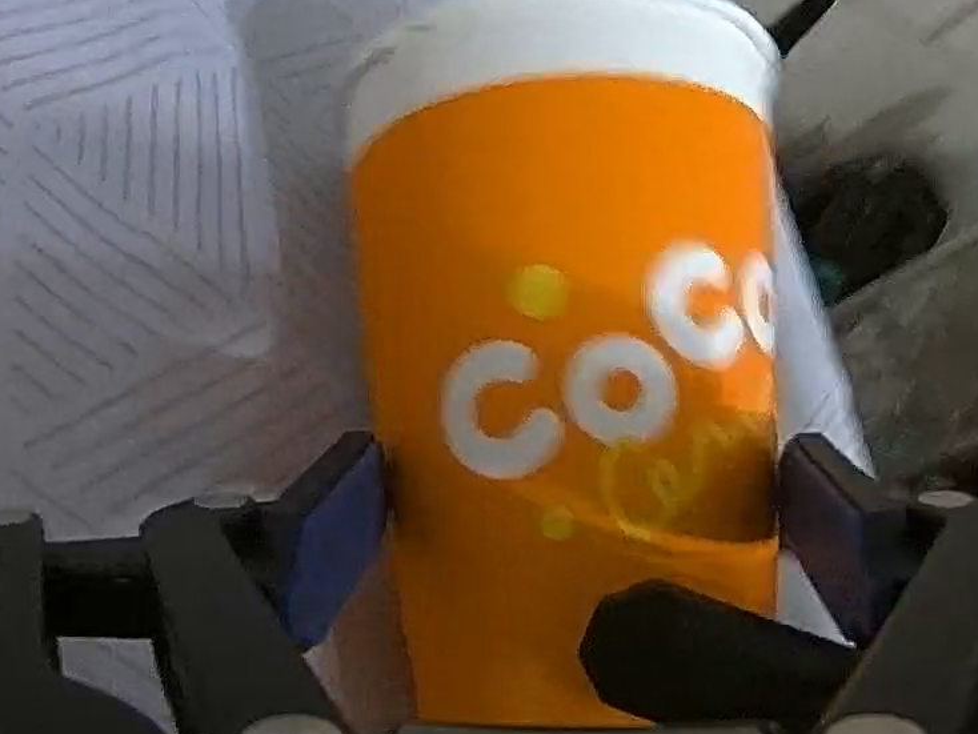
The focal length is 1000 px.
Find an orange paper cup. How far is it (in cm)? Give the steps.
Pixel: (561, 147)
Edges: (365, 350), (771, 351)
Span in pixels = √((771 − 365)² + (351 − 350)²) = 406 px
Actual span ≈ 6.3 cm
Depth = focal length × actual span / span in pixels = 1000 × 6.3 / 406 = 15.5 cm
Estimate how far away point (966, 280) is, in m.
0.98
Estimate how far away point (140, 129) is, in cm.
18.2
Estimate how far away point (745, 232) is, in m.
0.15
